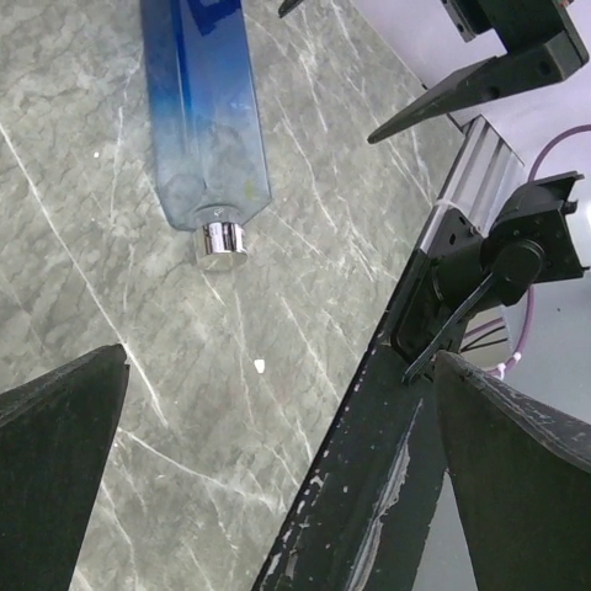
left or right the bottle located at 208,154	Left
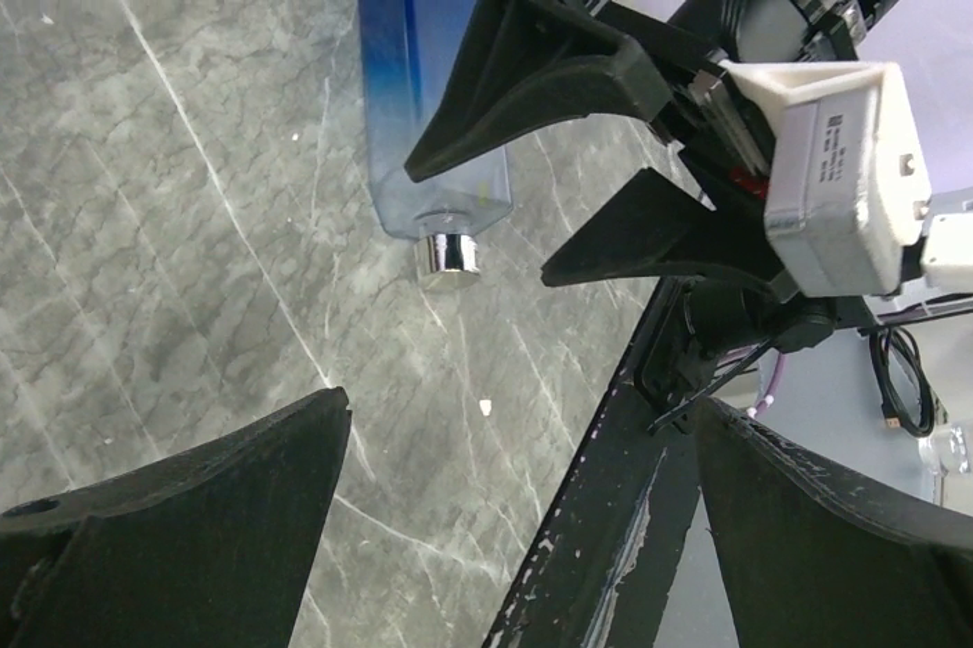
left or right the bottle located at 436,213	Left
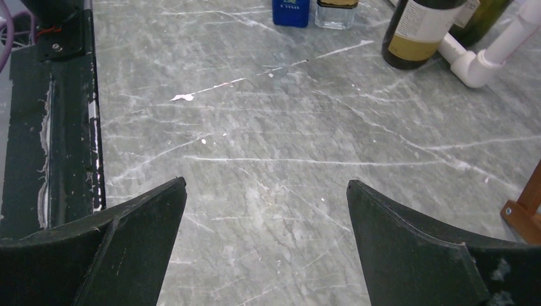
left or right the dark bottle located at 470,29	Right
